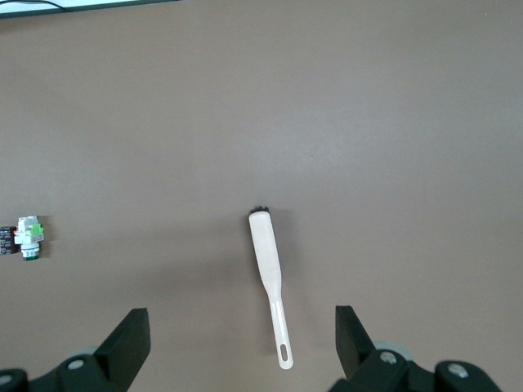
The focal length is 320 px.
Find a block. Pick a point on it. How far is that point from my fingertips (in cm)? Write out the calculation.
Where the fingertips would meet: pixel (242, 312), depth: about 16.4 cm
Block: pixel (5, 242), depth: about 59.6 cm
Forward = object depth - fingertip depth = 59.6 - 16.4 = 43.2 cm
Right of the fingertips: about -48.0 cm
Down from the fingertips: about 2.6 cm
Total distance = sqrt(forward^2 + right^2 + down^2) = sqrt(43.2^2 + (-48.0)^2 + 2.6^2) = 64.6 cm
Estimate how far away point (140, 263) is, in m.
0.62
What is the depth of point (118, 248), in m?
0.61
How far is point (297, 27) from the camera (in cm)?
57.8
